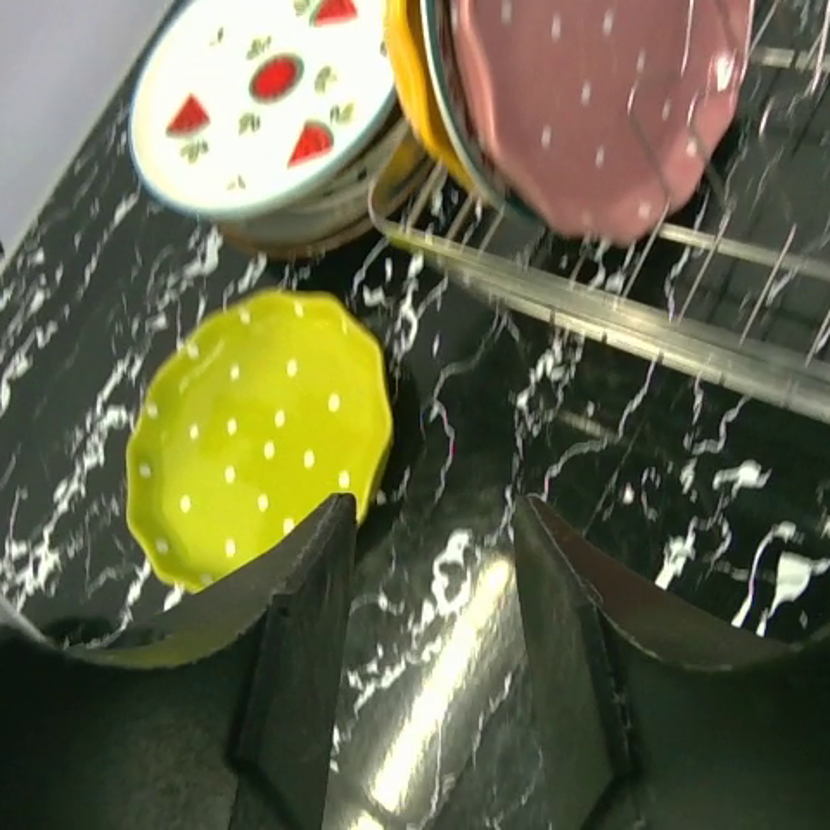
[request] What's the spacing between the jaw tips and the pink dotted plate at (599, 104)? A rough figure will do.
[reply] Approximately 23 cm
